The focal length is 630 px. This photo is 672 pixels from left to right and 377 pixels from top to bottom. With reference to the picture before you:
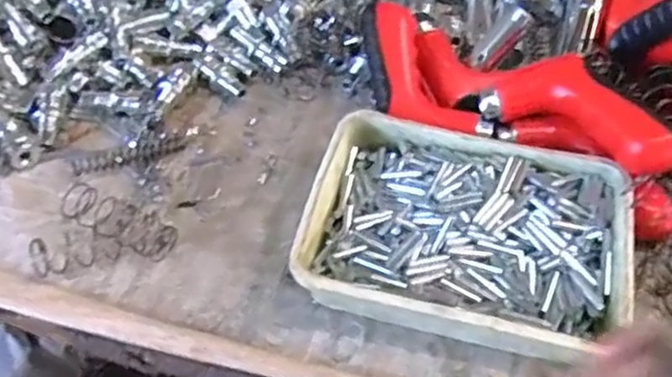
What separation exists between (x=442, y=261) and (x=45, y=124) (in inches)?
11.75

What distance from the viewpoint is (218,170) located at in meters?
0.466

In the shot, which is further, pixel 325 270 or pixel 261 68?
pixel 261 68

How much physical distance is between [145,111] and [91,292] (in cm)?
14.0

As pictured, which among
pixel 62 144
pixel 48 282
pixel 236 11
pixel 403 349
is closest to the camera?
pixel 403 349

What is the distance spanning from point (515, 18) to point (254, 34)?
0.696 ft

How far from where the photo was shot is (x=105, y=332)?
15.58 inches

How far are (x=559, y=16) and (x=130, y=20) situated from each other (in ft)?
1.184

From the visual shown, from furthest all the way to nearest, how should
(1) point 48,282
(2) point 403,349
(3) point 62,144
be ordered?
1. (3) point 62,144
2. (1) point 48,282
3. (2) point 403,349

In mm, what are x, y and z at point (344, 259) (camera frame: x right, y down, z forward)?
(6, 43, 391)

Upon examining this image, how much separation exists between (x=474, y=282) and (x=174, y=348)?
0.590 ft

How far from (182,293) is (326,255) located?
92mm

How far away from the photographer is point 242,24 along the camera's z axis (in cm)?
53.0

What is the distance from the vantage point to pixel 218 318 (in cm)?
39.9

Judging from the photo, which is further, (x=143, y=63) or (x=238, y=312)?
(x=143, y=63)

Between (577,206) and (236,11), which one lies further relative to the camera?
(236,11)

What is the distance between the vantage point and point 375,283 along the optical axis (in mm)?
377

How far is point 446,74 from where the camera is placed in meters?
0.468

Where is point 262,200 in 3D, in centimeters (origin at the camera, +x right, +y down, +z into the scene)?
(-5.0, 0.8, 44.8)

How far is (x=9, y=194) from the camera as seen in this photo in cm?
46.4

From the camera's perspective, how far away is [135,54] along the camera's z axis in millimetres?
512

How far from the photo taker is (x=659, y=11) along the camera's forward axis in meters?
0.420

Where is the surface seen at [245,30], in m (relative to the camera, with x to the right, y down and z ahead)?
(-0.073, -0.131, 0.526)
